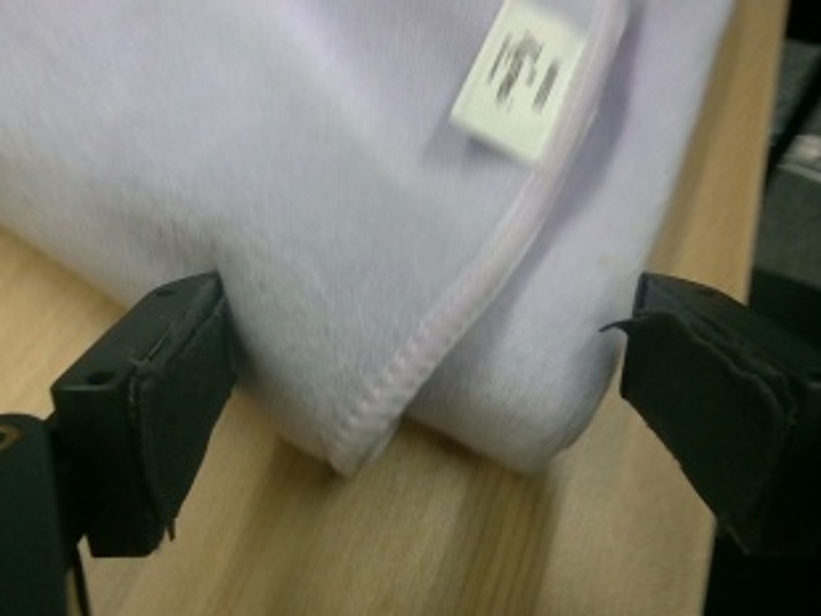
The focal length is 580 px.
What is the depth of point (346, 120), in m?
0.098
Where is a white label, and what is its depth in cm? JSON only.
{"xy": [522, 75], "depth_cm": 9.5}
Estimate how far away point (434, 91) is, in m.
0.102
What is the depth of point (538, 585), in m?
0.113
